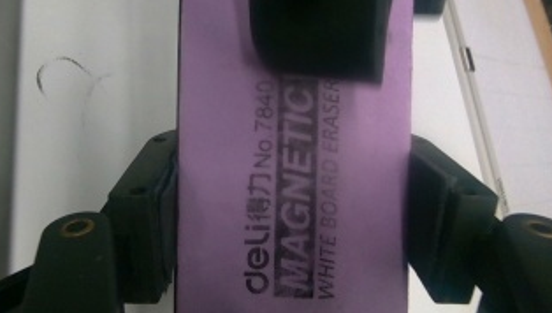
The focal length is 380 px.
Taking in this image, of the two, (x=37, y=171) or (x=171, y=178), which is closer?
(x=171, y=178)

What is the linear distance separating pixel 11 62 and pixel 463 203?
0.142 metres

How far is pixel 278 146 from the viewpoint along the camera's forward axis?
77 millimetres

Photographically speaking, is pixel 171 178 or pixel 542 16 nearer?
pixel 171 178

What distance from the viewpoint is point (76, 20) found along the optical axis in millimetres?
141

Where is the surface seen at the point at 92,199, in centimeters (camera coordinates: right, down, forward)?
(-6.4, 1.5, 12.9)

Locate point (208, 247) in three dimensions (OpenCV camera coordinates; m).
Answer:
(-0.014, 0.019, 0.078)

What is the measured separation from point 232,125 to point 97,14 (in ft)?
0.346

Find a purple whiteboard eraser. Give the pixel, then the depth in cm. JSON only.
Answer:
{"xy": [296, 201], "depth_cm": 7.8}

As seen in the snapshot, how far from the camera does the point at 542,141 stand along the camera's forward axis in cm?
33.3

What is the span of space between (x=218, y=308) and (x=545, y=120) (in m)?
0.370

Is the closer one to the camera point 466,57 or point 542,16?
point 466,57

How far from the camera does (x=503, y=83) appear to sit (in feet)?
1.056

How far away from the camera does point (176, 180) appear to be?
0.079 metres

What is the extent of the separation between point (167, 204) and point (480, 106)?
27.4 cm

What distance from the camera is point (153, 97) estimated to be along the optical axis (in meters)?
0.150

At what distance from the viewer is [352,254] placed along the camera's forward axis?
0.080 m

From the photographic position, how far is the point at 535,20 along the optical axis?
39.0 centimetres
